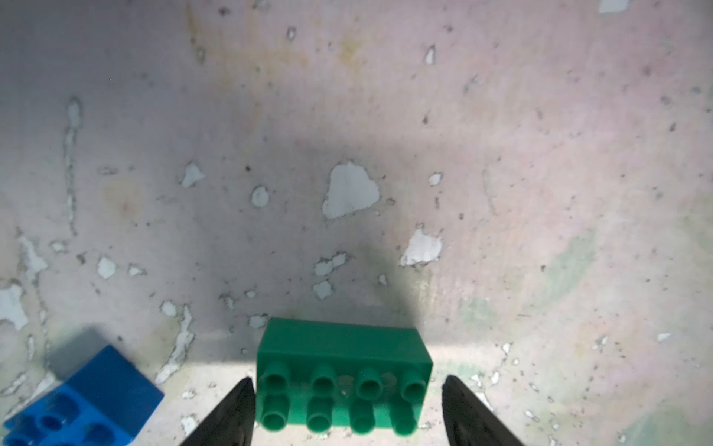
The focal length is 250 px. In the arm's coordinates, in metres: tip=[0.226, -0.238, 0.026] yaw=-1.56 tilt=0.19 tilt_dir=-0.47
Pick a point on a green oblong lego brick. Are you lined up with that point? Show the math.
Green oblong lego brick: pixel (343, 372)
Where the gripper would land: (348, 380)
Offset right in the picture: about -0.002 m
Offset up in the picture: about 0.008 m
Picture right, in the arm's axes = (cos(yaw), sin(yaw)) = (cos(-1.56), sin(-1.56)) = (0.011, -1.000)
Picture up, in the arm's axes = (-sin(yaw), cos(yaw)) = (1.000, 0.011)
Move = offset right * picture right + offset up * picture up = -0.002 * (0.011, -1.000) + 0.008 * (1.000, 0.011) = (0.008, 0.002) m
New position = tip + move = (0.226, -0.238) + (0.008, 0.002) = (0.234, -0.236) m
Length of the move = sqrt(0.008^2 + 0.002^2) = 0.008 m
Lined up (within 0.02 m)? 0.008 < 0.02, so yes
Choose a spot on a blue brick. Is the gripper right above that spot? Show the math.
Blue brick: pixel (84, 397)
Where the gripper would land: (348, 380)
Offset right in the picture: about -0.093 m
Offset up in the picture: about 0.002 m
Picture right, in the arm's axes = (cos(yaw), sin(yaw)) = (cos(-1.56), sin(-1.56)) = (0.011, -1.000)
Picture up, in the arm's axes = (-sin(yaw), cos(yaw)) = (1.000, 0.011)
Move = offset right * picture right + offset up * picture up = -0.093 * (0.011, -1.000) + 0.002 * (1.000, 0.011) = (0.001, 0.093) m
New position = tip + move = (0.226, -0.238) + (0.001, 0.093) = (0.227, -0.145) m
Length of the move = sqrt(0.001^2 + 0.093^2) = 0.093 m
Lined up (within 0.02 m)? 0.093 >= 0.02, so no
